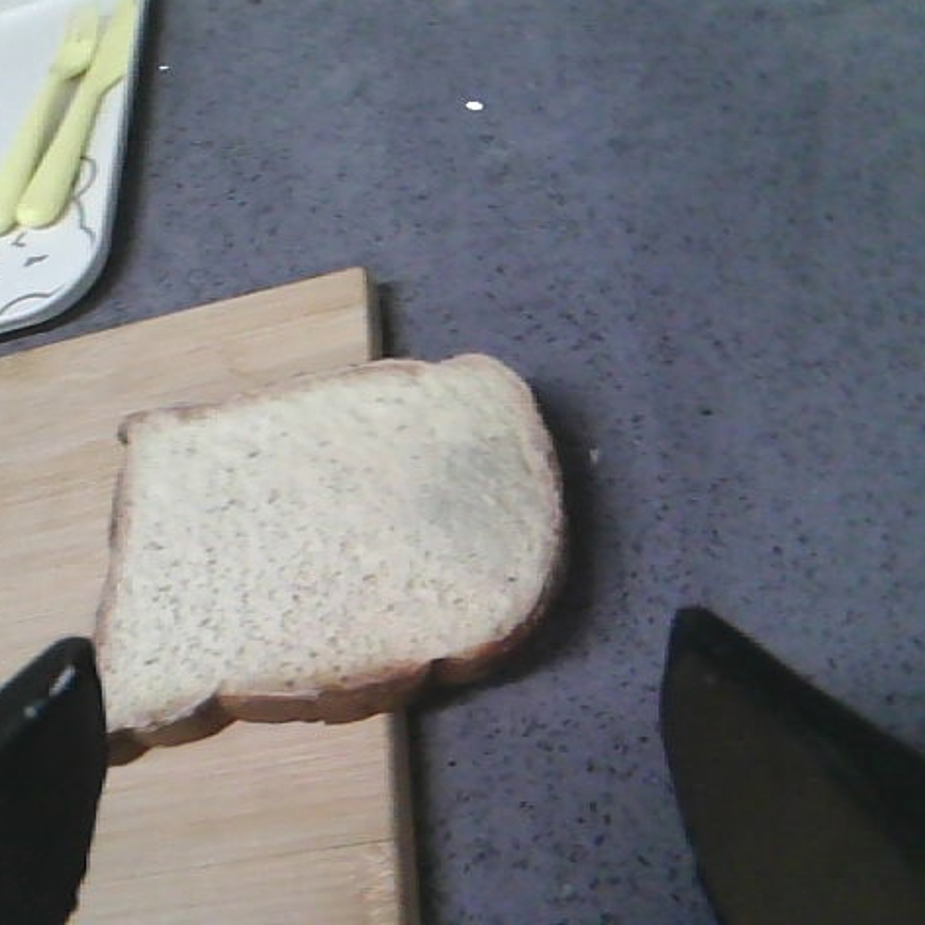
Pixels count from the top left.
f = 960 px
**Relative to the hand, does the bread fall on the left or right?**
Looks like left.

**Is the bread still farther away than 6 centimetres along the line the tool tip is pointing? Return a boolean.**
True

